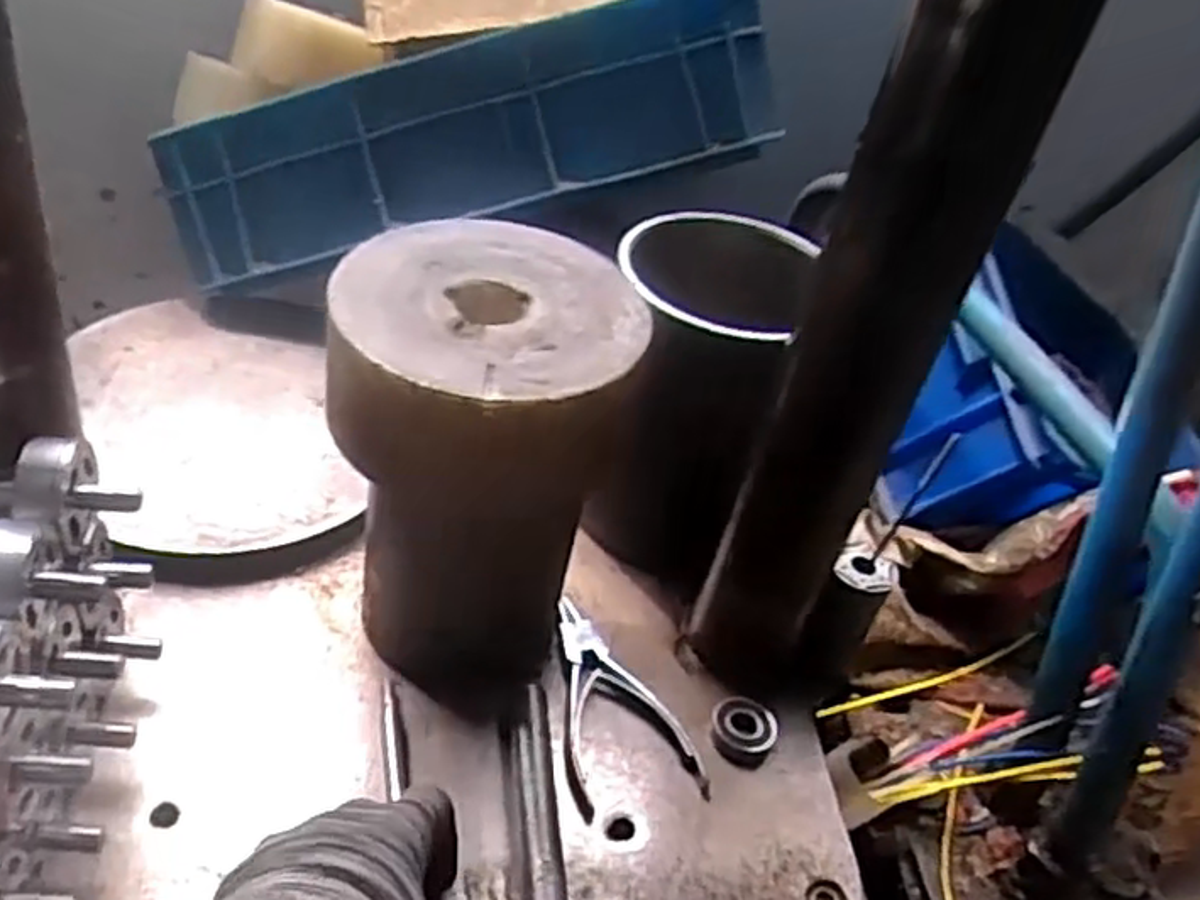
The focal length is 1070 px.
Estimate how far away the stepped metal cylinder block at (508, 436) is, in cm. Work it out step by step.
Opposite edges: (474, 217), (474, 711)
Real size ≈ 25.5 cm
Size in pixels = 711 - 217 = 494 px
Distance from the camera = focal length × real size / size in pixels = 1070 × 25.5 / 494 = 55.2 cm
